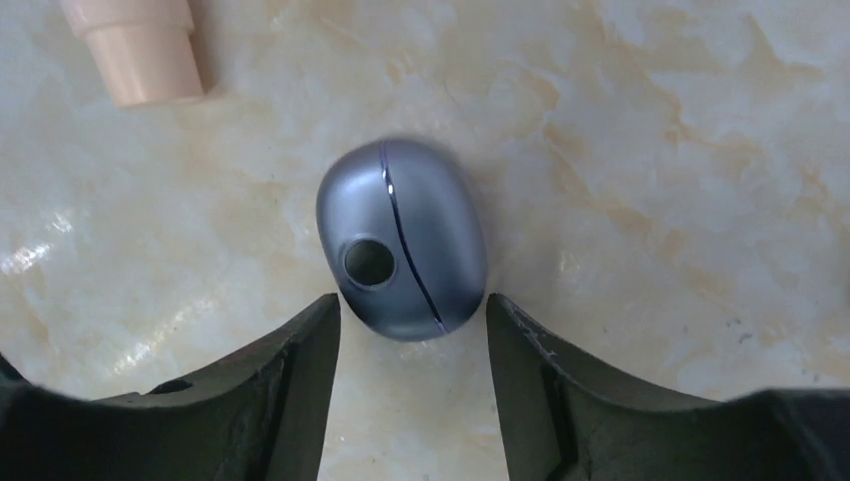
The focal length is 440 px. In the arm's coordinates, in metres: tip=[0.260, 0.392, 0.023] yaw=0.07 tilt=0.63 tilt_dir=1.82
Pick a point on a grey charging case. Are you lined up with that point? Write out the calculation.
Grey charging case: pixel (401, 236)
Spot straight below the gripper: (413, 303)
Offset right in the image ~ -0.001 m
Offset up in the image ~ 0.028 m
Image right, in the arm's axes = (cos(yaw), sin(yaw)) = (cos(0.07), sin(0.07)) = (0.998, 0.070)
Image up, in the arm's axes = (-sin(yaw), cos(yaw)) = (-0.070, 0.998)
Move = offset right * image right + offset up * image up = -0.001 * (0.998, 0.070) + 0.028 * (-0.070, 0.998) = (-0.003, 0.028) m
Target = tip + move = (0.260, 0.392) + (-0.003, 0.028) = (0.257, 0.420) m
Length of the move = sqrt((-0.003)**2 + 0.028**2) = 0.028 m
Lined up (within 0.02 m)? 0.028 >= 0.02, so no
